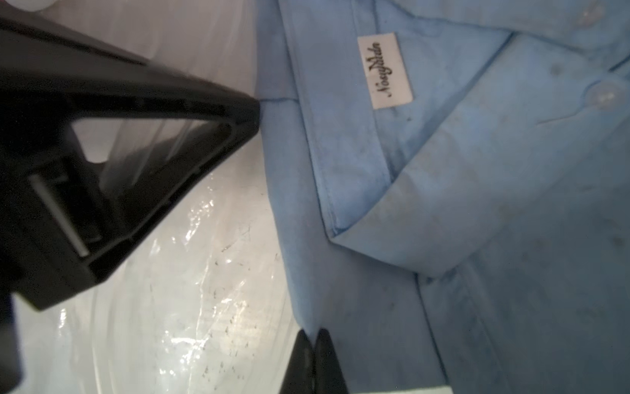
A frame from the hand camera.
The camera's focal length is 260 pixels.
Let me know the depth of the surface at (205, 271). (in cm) 15.7 centimeters, roughly.
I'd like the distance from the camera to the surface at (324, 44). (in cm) Roughly 11.9 centimeters from the viewpoint.
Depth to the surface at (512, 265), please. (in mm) Somewhere near 110 millimeters.
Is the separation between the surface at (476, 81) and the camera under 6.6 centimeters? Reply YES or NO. NO
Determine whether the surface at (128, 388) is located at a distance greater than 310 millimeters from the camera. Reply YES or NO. NO
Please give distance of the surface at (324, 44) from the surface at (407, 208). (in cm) Best guess: 7.9 centimeters.
